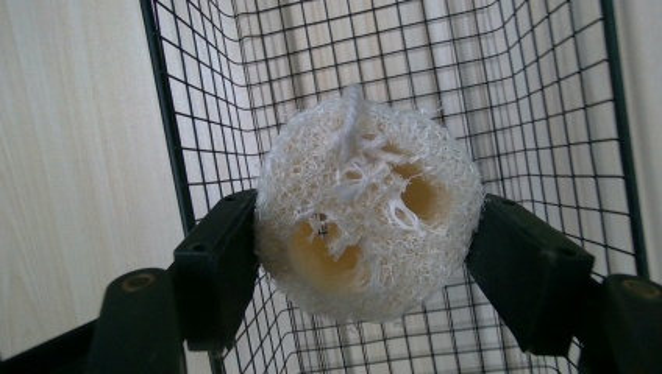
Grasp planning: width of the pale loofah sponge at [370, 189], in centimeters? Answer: 5.0 cm
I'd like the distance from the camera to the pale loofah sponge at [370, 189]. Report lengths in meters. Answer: 0.071 m
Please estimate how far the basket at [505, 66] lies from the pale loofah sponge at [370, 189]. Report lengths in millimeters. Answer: 152 mm
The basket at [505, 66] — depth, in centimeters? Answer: 17.9 cm
